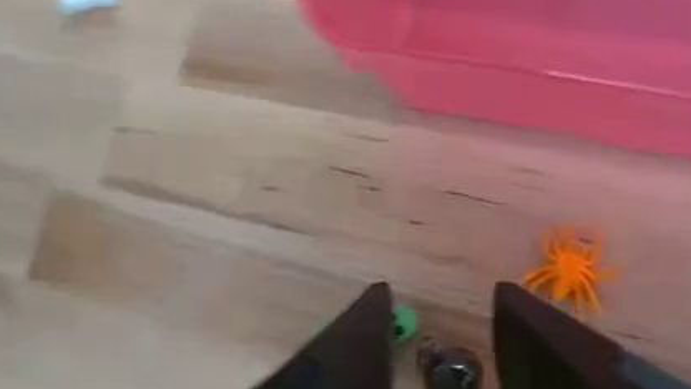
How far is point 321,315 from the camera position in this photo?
189 millimetres

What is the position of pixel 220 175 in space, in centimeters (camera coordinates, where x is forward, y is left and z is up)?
(21.1, 4.7, 0.7)

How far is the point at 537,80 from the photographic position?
0.179m

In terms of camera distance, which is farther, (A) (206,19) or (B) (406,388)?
(A) (206,19)

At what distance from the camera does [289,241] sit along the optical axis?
0.197 meters

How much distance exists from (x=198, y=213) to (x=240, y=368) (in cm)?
6.0

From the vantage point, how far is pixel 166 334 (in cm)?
20.7

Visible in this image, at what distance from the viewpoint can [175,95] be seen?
8.76 inches

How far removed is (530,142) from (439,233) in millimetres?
43

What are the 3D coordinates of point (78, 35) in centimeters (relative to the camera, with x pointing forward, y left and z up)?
(24.2, 11.3, 6.7)

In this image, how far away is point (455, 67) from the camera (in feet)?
0.618

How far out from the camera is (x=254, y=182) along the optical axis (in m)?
0.206

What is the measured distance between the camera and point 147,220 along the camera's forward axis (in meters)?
0.217

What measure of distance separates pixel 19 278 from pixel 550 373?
8.96 inches

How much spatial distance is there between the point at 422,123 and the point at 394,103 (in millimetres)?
13

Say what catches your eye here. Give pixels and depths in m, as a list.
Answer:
- dark brown trinket (450,379): 0.166 m
- pink tray (655,47): 0.168 m

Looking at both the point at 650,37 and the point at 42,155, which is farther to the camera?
the point at 42,155
